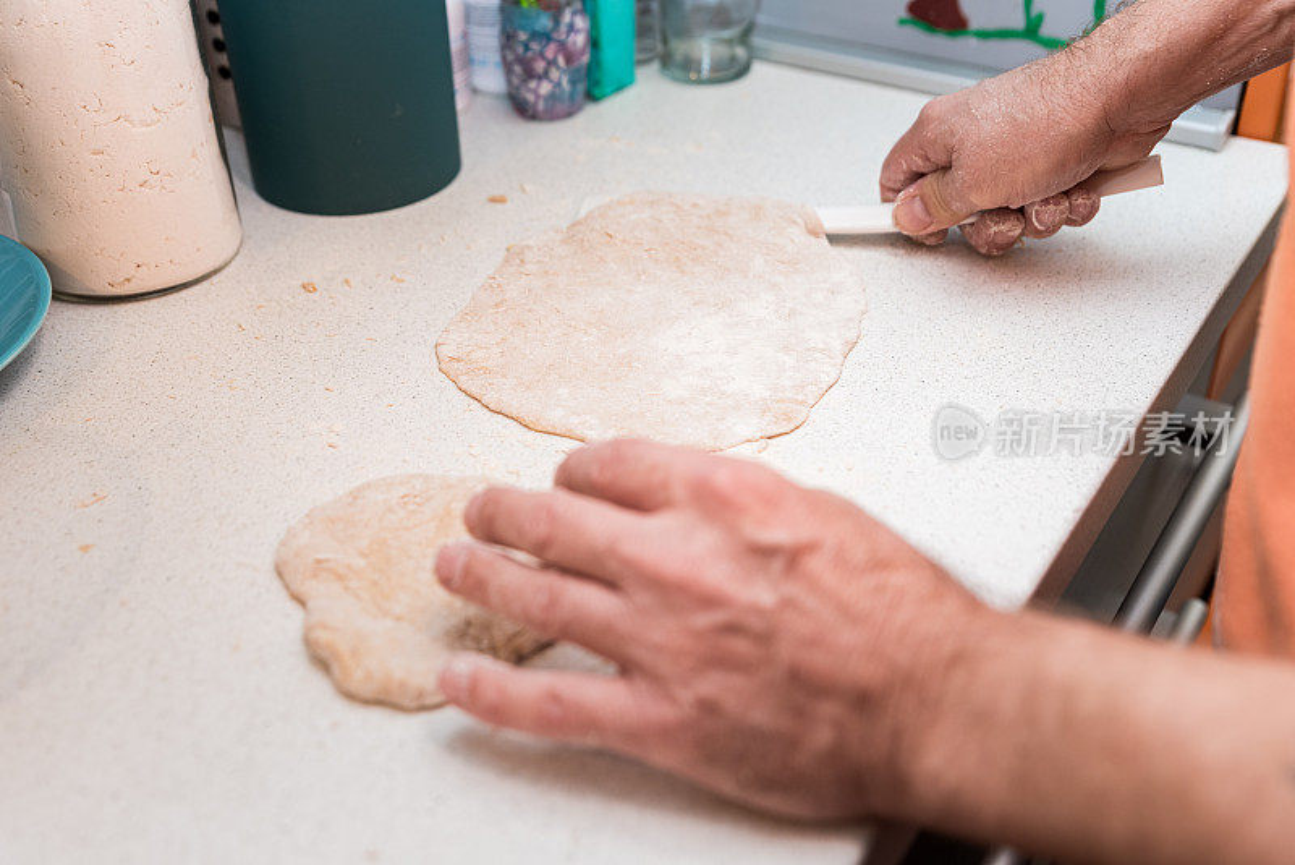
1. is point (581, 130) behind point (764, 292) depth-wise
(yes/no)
yes
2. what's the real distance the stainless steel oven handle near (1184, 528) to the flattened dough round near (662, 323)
Somewhere around 26.6 cm.
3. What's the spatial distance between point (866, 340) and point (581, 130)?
About 26.2 cm.
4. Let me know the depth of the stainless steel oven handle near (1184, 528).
72.0 cm from the camera.
